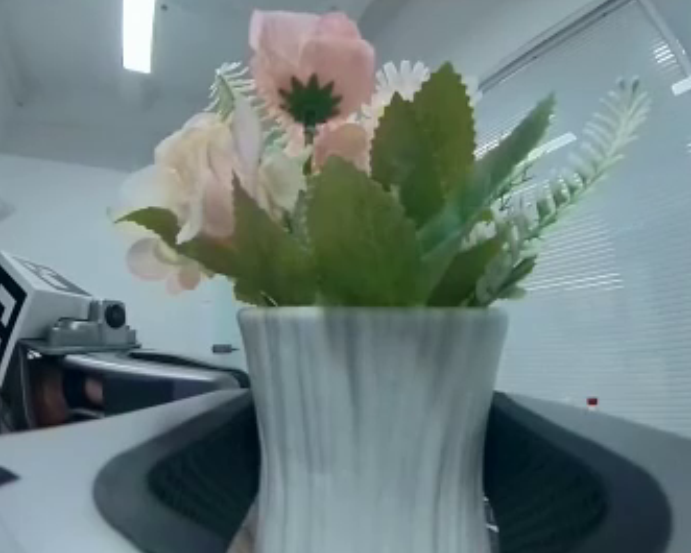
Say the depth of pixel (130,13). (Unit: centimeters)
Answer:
Somewhere near 122.9 centimeters.
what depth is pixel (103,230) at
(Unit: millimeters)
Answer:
Close to 2436 millimeters.
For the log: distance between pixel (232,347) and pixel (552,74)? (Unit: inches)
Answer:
~115.5 inches
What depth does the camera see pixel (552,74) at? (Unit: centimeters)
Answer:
The camera is 103.0 centimeters from pixel (552,74).
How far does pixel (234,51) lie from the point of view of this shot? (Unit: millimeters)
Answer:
Approximately 2209 millimeters.
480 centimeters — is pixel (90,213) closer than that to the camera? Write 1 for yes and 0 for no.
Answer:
1
